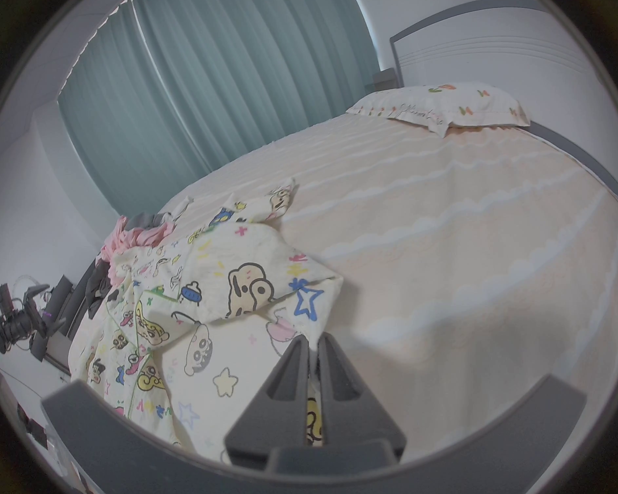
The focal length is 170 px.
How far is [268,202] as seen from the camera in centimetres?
24.1

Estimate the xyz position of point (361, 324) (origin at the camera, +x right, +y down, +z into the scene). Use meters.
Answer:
(0.032, 0.047, 0.095)

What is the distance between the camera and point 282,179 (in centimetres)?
33.3

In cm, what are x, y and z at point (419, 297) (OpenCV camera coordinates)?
(7.0, 3.2, 9.3)

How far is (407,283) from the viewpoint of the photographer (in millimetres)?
102

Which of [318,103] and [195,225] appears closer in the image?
[195,225]

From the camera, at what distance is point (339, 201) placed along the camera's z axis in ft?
0.659

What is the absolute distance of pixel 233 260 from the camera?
0.124 metres

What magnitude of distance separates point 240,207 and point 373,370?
296 millimetres

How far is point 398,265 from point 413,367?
6.9cm

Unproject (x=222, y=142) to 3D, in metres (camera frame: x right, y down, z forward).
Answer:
(-0.736, -0.886, 1.208)

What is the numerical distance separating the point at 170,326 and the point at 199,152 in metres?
1.665

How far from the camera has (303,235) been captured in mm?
179

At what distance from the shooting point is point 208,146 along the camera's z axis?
3.956 ft

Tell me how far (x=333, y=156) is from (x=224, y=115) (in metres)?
1.339

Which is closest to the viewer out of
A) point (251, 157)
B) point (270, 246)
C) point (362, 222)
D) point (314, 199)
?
point (270, 246)

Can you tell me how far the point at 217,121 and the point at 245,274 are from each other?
1582mm

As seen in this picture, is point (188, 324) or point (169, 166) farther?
point (169, 166)

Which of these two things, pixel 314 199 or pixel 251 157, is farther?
pixel 251 157

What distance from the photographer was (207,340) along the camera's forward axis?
0.390 ft

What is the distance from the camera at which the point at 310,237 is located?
0.173 meters

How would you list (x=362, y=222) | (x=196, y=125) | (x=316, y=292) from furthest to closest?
1. (x=196, y=125)
2. (x=362, y=222)
3. (x=316, y=292)

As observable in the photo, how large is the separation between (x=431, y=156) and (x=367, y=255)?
21.4 cm
